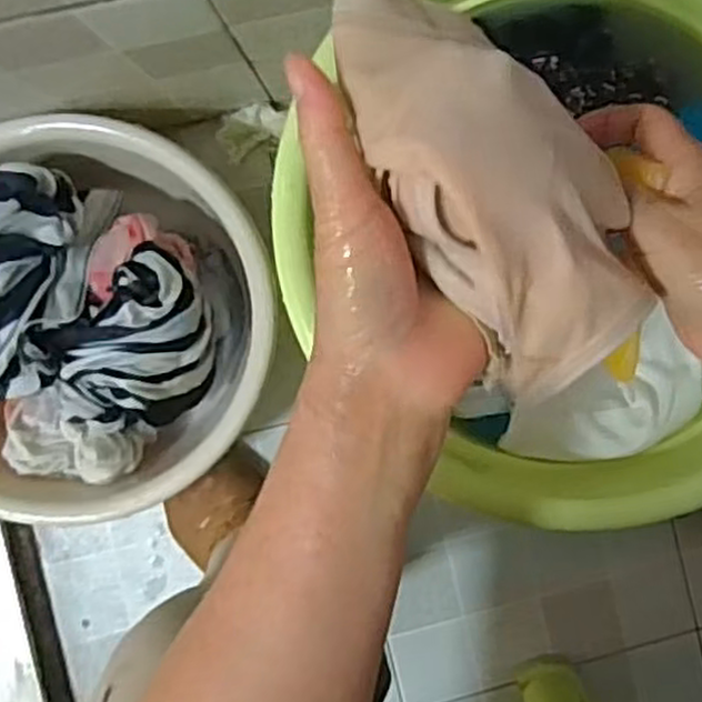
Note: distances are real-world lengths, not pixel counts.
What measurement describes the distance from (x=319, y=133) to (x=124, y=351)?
1.408 feet

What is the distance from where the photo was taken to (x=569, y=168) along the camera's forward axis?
284mm

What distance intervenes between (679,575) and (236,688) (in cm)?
61.4

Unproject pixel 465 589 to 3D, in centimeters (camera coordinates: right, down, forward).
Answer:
(11.8, 22.8, 78.3)

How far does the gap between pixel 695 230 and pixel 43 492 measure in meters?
0.592

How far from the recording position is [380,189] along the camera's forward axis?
0.287m

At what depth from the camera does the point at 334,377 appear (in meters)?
0.303

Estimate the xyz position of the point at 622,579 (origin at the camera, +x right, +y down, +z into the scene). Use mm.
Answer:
(272, 223, 771)

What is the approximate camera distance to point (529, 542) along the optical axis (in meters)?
0.782

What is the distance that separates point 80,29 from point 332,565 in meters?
0.396

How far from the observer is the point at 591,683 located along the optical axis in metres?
0.780

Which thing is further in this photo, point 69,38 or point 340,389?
point 69,38

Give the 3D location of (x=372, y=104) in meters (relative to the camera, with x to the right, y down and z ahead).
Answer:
(0.010, -0.085, 0.274)

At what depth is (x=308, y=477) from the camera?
0.302 metres

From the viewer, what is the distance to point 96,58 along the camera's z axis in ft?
1.915

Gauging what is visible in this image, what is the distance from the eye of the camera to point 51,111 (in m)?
0.661

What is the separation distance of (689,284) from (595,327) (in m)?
0.052

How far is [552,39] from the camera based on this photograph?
0.508 meters

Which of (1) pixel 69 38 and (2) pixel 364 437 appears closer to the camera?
(2) pixel 364 437

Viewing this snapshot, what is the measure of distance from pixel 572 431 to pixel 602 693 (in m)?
0.408
